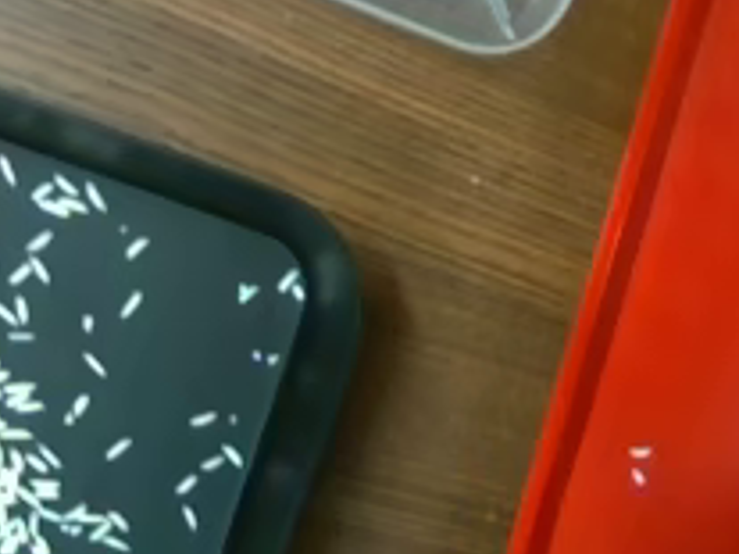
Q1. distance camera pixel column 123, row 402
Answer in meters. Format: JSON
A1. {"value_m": 0.295}

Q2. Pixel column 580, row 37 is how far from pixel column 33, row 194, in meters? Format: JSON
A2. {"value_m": 0.140}

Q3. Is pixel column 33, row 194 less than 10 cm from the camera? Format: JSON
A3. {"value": false}

